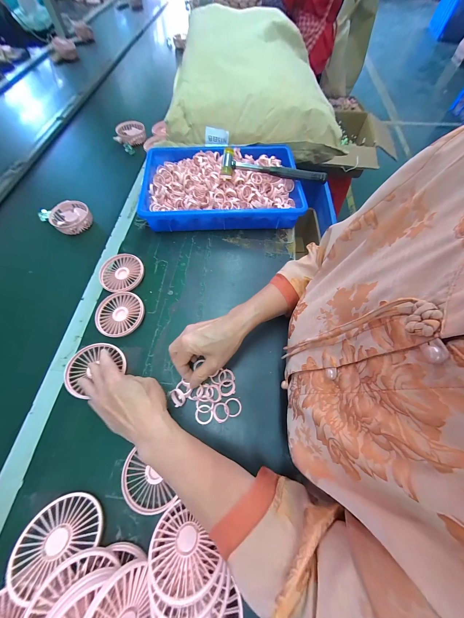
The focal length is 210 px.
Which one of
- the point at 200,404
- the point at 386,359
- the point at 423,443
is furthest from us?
the point at 200,404

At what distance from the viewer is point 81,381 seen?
32.3 centimetres

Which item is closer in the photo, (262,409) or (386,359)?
(386,359)

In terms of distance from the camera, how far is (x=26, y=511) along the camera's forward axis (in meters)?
0.273

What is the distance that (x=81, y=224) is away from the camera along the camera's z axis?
0.504 metres

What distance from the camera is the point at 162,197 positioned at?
18.38 inches

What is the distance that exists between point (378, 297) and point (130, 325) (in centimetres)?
37.0

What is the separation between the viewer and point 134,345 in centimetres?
37.2

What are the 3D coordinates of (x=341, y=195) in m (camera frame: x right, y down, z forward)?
(0.580, -0.602, 1.088)

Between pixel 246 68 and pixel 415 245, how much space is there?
657 mm

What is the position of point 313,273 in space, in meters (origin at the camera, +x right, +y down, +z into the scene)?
(0.129, -0.056, 0.325)

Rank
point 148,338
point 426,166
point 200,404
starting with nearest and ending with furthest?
point 426,166 → point 200,404 → point 148,338

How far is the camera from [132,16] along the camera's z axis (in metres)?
1.319

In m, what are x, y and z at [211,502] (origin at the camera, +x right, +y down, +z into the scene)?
(-0.020, 0.192, 0.204)

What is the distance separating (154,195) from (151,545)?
1.964 feet

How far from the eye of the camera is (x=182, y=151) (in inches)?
20.79

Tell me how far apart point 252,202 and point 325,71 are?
1.452 m

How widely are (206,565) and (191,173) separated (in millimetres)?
649

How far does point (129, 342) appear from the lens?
14.68 inches

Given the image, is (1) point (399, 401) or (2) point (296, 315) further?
(2) point (296, 315)

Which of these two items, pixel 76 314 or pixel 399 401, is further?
pixel 76 314

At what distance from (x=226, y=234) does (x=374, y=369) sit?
0.415 m

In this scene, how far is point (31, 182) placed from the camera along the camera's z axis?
0.797 m
